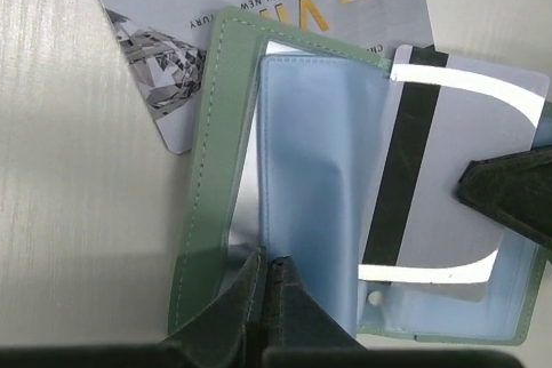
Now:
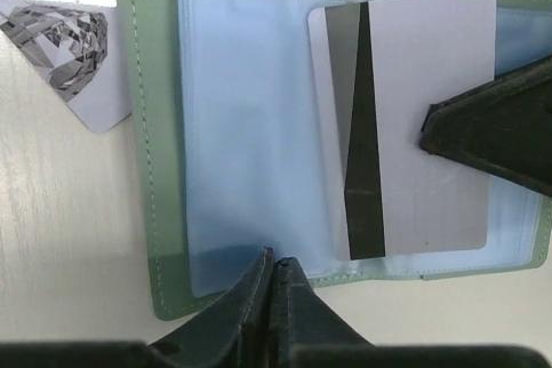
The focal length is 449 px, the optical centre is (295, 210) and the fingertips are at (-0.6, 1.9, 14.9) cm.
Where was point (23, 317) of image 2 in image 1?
[39, 328]
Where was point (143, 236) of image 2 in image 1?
[175, 255]
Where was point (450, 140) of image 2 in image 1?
[486, 192]
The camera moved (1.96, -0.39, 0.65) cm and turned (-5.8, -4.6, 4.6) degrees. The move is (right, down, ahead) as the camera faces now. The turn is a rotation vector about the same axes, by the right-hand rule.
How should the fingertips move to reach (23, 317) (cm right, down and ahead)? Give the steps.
In image 1: (39, 328)
Lens distortion: small
Corrected for the turn = (39, 328) rotated by (5.8, 4.6, -4.6) degrees = (98, 294)
Parallax in x = 98 - 23 = 75 px
Pixels from centre = 98 - 295 = -197 px
Depth = (focal length * move right - pixels from centre * move ahead) / parallax = (449 * 1.96 - (-197) * 0.65) / 75 = (880.04 - (-128.05)) / 75 = 1008.09 / 75 = 13.4 cm
Right of the camera = (x - centre x) * depth / focal length = (23 - 295) * 13.4 / 449 = -8.1 cm
Down from the camera = (y - centre y) * depth / focal length = (317 - 210) * 13.4 / 449 = 3.2 cm
Offset = (right, down, depth) - fingertips = (-8.1, 3.2, 13.4) - (-0.6, 1.9, 14.9) = (-7.5, 1.3, -1.5) cm
Is that point where the fingertips would close? no
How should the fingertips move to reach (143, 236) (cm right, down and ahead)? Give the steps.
In image 1: (175, 255)
Lens distortion: small
Corrected for the turn = (175, 255) rotated by (5.8, 4.6, -4.6) degrees = (216, 217)
Parallax in x = 216 - 143 = 73 px
Pixels from centre = 216 - 295 = -79 px
Depth = (focal length * move right - pixels from centre * move ahead) / parallax = (449 * 1.96 - (-79) * 0.65) / 73 = (880.04 - (-51.35)) / 73 = 931.39 / 73 = 12.8 cm
Right of the camera = (x - centre x) * depth / focal length = (143 - 295) * 12.8 / 449 = -4.3 cm
Down from the camera = (y - centre y) * depth / focal length = (236 - 210) * 12.8 / 449 = 0.7 cm
Offset = (right, down, depth) - fingertips = (-4.3, 0.7, 12.8) - (-0.6, 1.9, 14.9) = (-3.7, -1.2, -2.1) cm
Is that point where the fingertips would close? no
